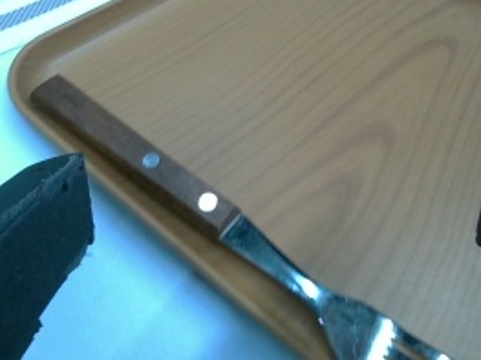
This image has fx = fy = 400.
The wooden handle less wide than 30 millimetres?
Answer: yes
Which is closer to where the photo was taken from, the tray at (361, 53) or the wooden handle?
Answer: the wooden handle
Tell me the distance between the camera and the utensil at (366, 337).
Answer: 128 millimetres
